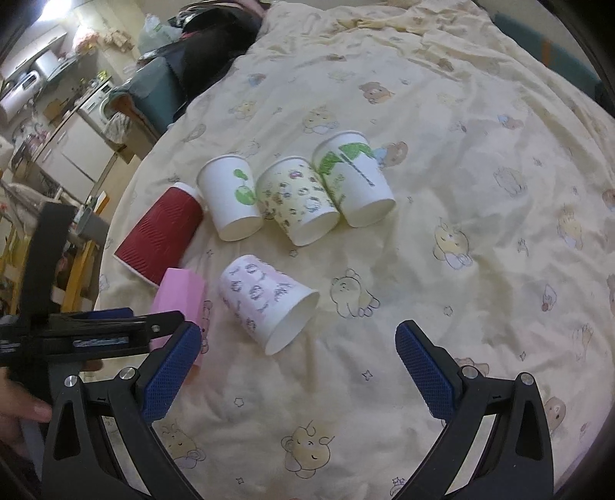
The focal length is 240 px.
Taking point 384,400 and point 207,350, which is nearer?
point 384,400

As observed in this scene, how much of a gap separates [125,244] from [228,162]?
15.7cm

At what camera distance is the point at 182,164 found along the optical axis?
330 millimetres

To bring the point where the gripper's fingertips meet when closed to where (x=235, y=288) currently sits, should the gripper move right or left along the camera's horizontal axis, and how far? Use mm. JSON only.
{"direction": "left", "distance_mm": 52}

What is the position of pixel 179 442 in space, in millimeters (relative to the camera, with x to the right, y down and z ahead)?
(-123, 195, 166)

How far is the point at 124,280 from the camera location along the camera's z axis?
0.916ft

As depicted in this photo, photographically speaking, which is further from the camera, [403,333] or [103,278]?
[103,278]

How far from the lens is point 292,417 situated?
17.6cm

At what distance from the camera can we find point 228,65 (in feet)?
2.00

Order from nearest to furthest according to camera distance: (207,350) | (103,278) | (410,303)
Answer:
(410,303), (207,350), (103,278)

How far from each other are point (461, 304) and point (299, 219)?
0.18m

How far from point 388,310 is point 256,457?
19.2cm

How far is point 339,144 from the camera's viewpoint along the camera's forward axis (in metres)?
0.21

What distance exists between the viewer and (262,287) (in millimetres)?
182

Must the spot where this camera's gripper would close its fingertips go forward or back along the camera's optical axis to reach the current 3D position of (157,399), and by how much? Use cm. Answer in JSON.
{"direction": "back", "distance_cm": 6.7}

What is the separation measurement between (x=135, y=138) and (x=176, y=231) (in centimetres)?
71.0

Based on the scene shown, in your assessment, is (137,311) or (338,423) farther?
(137,311)

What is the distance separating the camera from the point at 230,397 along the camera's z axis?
0.637 feet

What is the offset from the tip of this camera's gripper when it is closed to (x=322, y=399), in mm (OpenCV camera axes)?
(20, 86, 45)

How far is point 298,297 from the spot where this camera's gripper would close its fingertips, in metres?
0.05

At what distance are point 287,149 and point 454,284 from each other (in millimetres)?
277

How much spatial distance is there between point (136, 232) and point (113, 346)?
17.6cm

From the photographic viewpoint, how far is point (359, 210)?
0.21m

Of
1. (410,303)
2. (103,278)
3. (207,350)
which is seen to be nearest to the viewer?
(410,303)

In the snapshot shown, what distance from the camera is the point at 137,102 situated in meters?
0.35

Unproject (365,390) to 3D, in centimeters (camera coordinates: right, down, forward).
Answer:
(5.8, 11.7, 17.5)

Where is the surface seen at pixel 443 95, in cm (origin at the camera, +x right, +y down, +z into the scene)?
(25.4, -27.9, 28.2)
